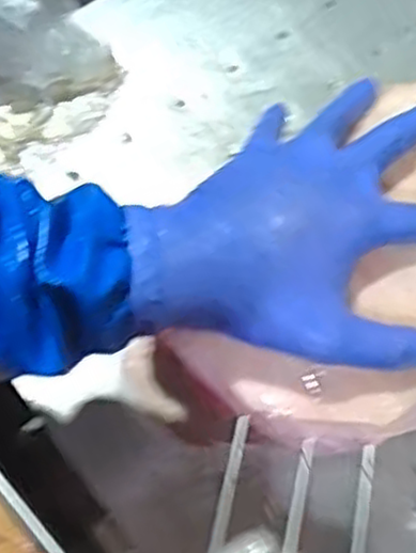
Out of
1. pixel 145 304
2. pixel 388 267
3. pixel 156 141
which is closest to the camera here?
pixel 145 304

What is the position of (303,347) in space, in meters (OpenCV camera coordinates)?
(0.046, 0.034, 0.382)

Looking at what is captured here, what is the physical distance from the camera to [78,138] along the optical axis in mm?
625

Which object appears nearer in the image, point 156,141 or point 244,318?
point 244,318

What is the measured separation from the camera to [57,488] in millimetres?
1158

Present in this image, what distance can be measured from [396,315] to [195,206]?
0.118 meters

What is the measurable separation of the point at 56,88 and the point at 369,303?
353 millimetres

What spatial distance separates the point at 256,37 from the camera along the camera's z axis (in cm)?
64.9

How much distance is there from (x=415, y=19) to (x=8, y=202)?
450 millimetres

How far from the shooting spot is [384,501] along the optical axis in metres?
0.527

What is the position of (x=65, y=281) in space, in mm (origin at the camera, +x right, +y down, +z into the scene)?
(-61, 2, 337)

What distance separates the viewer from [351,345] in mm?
383

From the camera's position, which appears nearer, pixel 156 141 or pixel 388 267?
pixel 388 267

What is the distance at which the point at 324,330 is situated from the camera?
37.9 cm

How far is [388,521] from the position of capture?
52.2 centimetres

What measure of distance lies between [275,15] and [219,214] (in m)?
0.330

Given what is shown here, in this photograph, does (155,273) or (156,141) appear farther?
(156,141)

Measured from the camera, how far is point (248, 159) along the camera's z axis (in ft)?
1.366

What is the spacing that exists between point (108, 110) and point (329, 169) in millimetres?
287

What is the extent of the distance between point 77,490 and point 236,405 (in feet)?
2.653

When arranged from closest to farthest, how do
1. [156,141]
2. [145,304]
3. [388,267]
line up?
1. [145,304]
2. [388,267]
3. [156,141]

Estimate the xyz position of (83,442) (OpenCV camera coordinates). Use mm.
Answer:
(-83, 111, 542)

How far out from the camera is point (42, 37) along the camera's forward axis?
0.601 m
